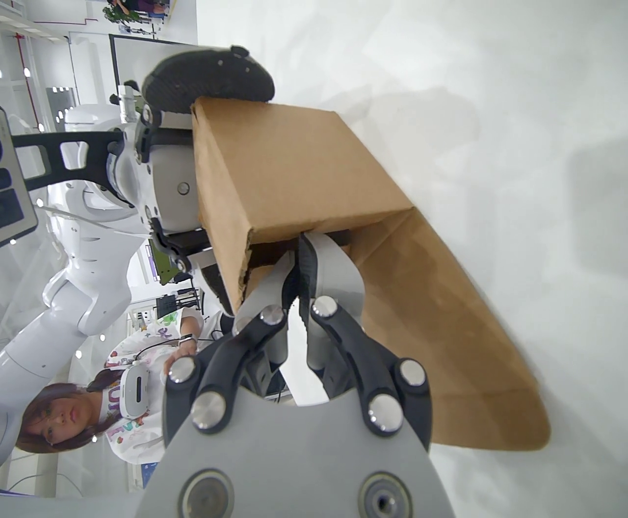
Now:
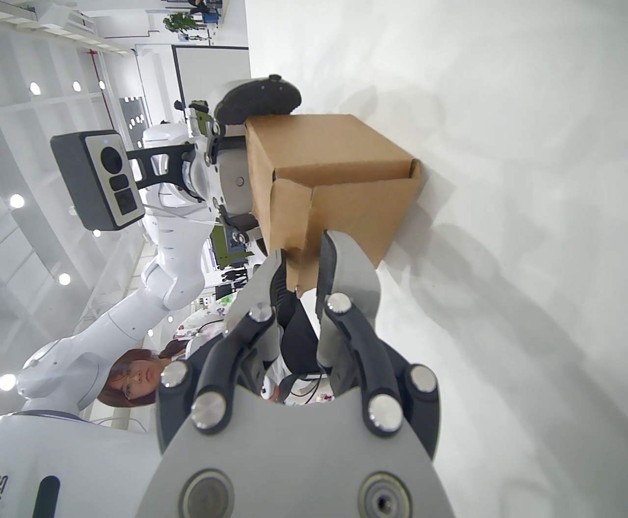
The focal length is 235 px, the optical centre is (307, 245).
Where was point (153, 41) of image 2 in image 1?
[90, 30]
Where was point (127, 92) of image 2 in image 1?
[56, 82]
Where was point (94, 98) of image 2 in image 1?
[17, 87]
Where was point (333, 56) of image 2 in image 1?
[310, 48]
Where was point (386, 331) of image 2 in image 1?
hidden
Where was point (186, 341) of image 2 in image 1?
[121, 371]
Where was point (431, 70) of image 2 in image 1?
[454, 70]
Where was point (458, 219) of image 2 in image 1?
[486, 255]
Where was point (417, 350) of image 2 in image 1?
hidden
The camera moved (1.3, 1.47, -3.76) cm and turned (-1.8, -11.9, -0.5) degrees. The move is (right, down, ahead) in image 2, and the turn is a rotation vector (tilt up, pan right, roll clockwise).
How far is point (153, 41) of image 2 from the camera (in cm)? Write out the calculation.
Same point in image 1: (90, 30)
Lens distortion: too large to triangulate
Depth by eye ≈ 461.6 cm
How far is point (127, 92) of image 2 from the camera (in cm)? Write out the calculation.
Same point in image 1: (56, 82)
Lens distortion: too large to triangulate
Depth by eye ≈ 518.4 cm
